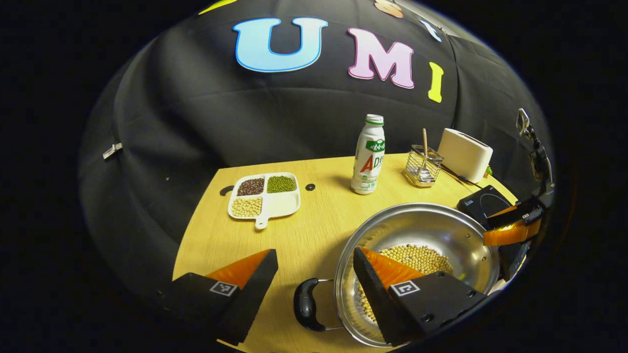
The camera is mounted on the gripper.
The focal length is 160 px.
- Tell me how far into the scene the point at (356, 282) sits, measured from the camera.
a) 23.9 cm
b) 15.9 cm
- b)
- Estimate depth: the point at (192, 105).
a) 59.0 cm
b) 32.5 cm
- b)
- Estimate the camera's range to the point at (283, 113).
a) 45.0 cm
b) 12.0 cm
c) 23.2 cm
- a)
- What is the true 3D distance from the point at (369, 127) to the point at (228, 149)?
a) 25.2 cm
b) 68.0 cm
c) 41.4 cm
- c)
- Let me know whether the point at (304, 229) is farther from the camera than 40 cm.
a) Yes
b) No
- b)
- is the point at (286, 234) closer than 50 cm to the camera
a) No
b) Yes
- b)
